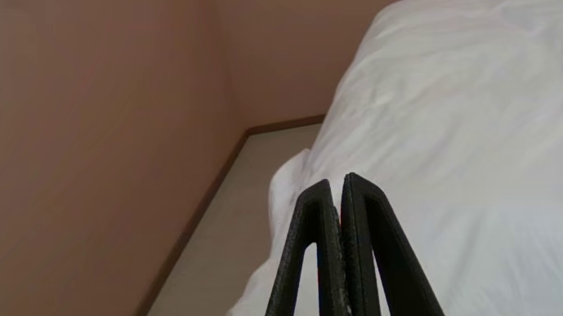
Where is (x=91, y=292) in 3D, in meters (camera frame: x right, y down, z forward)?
(-0.510, 0.366, 1.411)

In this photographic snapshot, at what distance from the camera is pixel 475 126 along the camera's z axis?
2.276 ft

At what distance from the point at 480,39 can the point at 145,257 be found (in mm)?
1197

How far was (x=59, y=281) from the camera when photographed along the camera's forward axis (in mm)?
1306

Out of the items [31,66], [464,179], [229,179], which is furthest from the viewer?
[229,179]

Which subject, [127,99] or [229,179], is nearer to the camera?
[127,99]

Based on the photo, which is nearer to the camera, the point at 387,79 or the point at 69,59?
the point at 387,79

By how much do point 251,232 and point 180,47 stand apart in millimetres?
895

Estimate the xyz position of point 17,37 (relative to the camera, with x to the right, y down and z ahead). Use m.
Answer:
(-0.653, -0.297, 1.367)

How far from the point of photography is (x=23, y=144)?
1298 mm

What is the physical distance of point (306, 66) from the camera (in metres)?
2.889

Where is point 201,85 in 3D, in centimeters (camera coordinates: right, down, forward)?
(-35.6, -32.4, 246.7)

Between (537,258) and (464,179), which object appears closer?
(537,258)

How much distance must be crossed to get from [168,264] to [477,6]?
1.259 metres

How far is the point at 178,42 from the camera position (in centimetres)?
231.5

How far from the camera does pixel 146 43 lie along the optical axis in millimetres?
2025

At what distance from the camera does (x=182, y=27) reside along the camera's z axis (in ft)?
7.808

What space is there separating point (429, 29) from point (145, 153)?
1.044m

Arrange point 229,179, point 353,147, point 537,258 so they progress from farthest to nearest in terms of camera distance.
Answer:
point 229,179 → point 353,147 → point 537,258

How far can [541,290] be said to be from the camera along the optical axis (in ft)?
1.413

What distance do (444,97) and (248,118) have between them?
2265 millimetres

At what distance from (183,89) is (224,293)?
0.991 m

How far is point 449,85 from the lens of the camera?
0.873 meters
